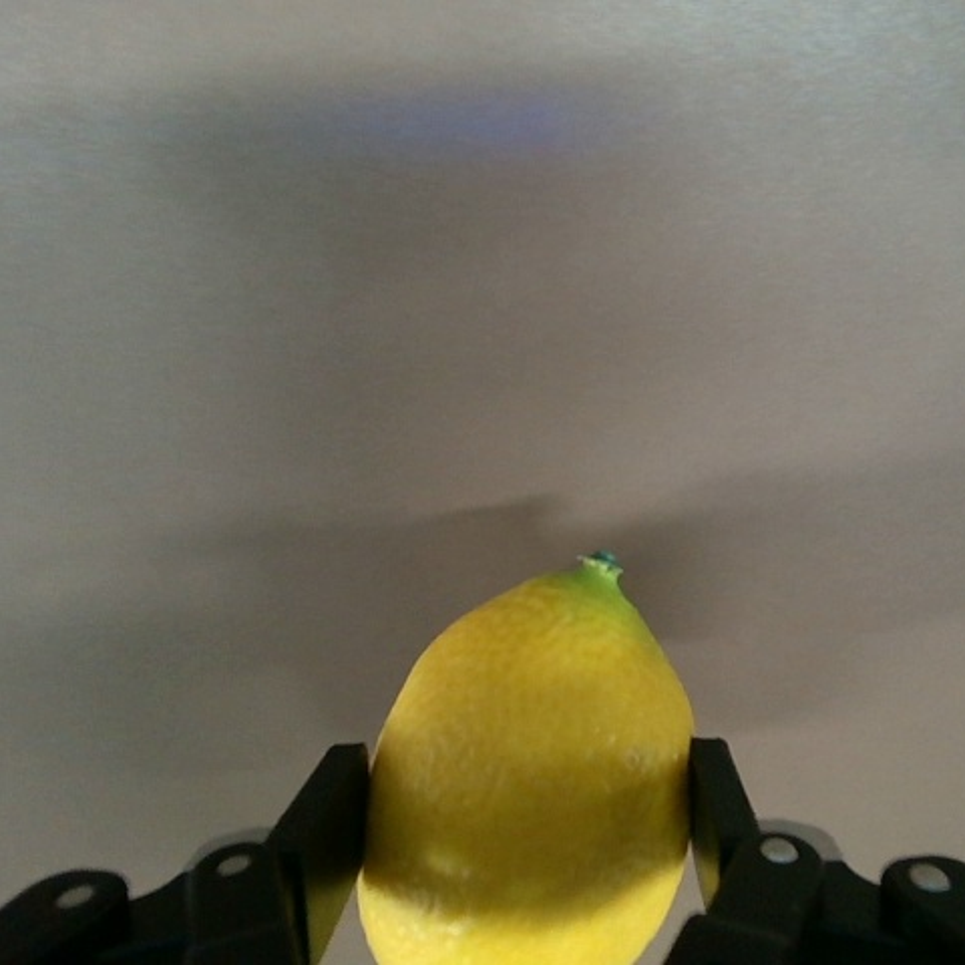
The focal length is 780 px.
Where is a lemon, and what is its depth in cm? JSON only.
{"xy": [527, 823], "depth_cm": 12.5}
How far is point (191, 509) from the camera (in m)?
0.199
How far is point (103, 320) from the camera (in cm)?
17.7
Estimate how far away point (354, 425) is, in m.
0.187
